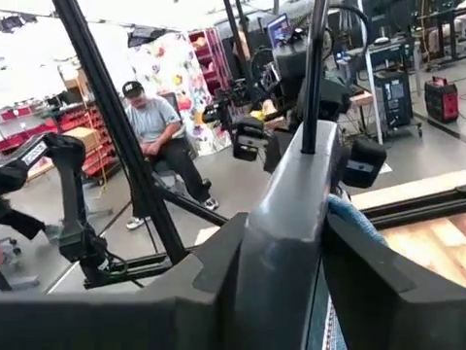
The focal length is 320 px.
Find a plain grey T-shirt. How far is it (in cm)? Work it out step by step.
Location: (149, 120)
Opposite edges: (147, 102), (161, 133)
Size in the image = √((161 − 147)² + (133 − 102)²) = 34 px
Physical size ≈ 33.2 cm
Distance = focal length × physical size / size in the image = 320 × 33.2 / 34 = 312.5 cm
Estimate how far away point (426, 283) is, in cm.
6.2
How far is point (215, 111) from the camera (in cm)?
232.3
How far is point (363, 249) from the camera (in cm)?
7.8
